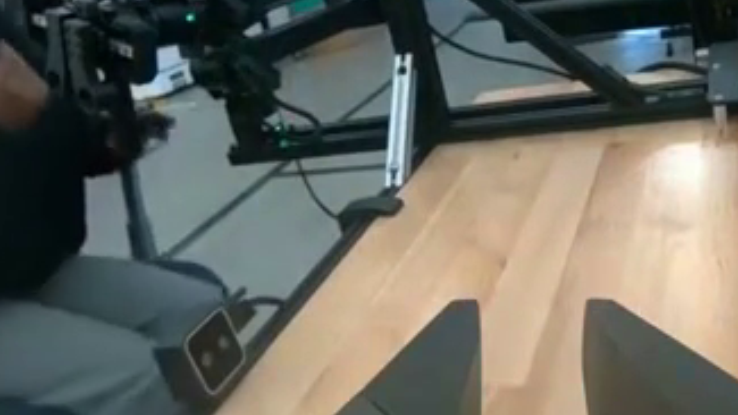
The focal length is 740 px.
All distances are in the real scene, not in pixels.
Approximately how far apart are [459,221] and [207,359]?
0.827 ft

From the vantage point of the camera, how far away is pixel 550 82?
88.0 cm

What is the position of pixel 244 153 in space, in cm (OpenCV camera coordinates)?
(-14.9, -6.7, 93.6)

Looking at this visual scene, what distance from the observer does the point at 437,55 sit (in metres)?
0.806

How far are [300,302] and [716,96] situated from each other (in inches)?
17.39

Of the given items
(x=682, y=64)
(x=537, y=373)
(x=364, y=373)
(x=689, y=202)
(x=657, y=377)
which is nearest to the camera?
(x=657, y=377)

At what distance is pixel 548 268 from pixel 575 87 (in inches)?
14.94

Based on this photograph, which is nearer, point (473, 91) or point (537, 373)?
point (537, 373)

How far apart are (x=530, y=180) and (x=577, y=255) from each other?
163 millimetres

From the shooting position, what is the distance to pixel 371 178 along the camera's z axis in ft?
2.739

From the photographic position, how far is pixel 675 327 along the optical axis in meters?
0.420

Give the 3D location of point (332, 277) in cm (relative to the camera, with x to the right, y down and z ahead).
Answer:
(-2.7, 5.7, 61.0)

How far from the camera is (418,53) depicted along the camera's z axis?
0.796 m

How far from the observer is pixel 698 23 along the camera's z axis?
3.187 feet

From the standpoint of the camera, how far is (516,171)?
70.5 cm

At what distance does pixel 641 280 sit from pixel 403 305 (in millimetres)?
169

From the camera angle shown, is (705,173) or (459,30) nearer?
(705,173)

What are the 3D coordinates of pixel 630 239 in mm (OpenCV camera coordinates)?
(194, 24, 526)

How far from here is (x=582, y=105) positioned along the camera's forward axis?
0.775m

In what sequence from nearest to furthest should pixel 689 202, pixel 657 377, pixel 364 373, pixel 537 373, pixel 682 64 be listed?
1. pixel 657 377
2. pixel 537 373
3. pixel 364 373
4. pixel 689 202
5. pixel 682 64

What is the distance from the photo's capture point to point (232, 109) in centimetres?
91.6

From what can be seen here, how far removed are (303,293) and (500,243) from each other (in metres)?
0.160
